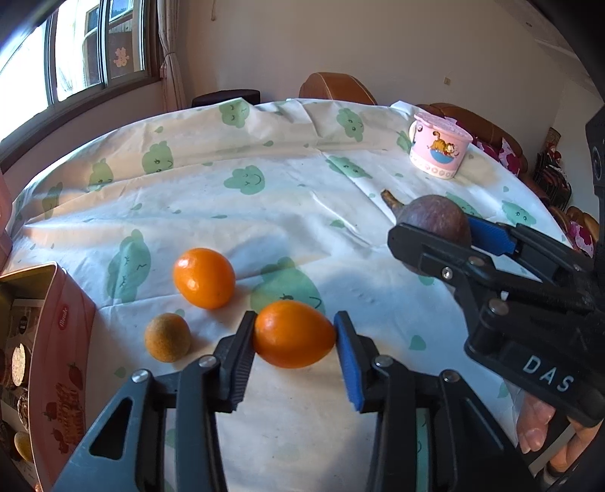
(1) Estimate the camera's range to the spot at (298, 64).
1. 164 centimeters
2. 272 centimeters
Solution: 1
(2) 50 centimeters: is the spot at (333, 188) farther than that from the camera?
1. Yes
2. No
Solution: 2
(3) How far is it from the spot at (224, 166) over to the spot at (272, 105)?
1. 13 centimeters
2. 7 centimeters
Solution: 1
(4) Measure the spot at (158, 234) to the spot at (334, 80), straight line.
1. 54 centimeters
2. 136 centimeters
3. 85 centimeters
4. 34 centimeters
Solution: 2
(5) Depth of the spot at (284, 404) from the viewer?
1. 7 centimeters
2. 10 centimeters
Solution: 2
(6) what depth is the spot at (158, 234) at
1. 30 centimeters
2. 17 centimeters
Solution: 2
